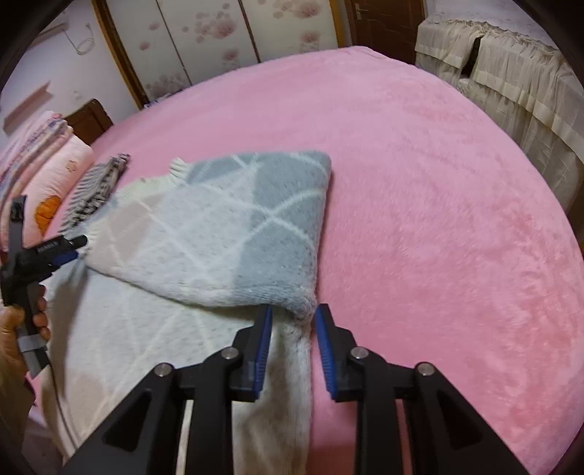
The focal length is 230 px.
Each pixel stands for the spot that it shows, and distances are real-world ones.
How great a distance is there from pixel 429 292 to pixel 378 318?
41 millimetres

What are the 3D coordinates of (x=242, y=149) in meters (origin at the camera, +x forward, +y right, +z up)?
(0.288, -0.072, 0.145)

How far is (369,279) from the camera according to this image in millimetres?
150

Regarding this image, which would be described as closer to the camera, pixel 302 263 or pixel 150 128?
pixel 302 263

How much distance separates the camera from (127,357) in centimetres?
14.6

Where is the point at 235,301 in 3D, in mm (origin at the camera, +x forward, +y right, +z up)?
(145, -39, -34)

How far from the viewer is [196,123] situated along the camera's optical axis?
1.455 feet

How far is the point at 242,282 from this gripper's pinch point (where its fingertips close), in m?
0.05

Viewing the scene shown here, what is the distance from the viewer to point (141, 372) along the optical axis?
136 mm

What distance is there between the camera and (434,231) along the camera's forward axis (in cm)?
15.4

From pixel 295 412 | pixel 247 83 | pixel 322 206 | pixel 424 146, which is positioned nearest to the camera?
pixel 295 412

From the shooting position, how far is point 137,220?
0.24 metres

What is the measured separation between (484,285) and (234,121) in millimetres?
454

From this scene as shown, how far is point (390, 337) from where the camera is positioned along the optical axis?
0.13 meters

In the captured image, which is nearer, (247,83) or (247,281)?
(247,281)

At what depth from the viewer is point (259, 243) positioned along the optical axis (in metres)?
0.17

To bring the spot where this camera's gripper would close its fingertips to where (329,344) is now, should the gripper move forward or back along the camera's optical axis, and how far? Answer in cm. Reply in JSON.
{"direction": "back", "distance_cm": 4.3}

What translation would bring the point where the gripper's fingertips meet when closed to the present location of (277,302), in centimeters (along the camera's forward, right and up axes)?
(0.5, -1.0, 0.5)

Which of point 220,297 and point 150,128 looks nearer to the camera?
point 220,297

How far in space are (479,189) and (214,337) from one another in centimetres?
28.1

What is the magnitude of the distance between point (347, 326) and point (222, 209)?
154 millimetres

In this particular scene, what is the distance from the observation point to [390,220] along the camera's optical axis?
0.17m

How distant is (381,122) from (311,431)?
0.35m

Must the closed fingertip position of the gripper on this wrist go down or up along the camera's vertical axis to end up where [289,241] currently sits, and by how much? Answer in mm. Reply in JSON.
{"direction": "up", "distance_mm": 44}

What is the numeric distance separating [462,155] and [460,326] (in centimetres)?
20.8

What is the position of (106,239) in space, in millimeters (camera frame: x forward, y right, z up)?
(242, -274, 18)

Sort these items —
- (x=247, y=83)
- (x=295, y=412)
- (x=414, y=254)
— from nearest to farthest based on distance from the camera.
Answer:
(x=295, y=412) → (x=414, y=254) → (x=247, y=83)
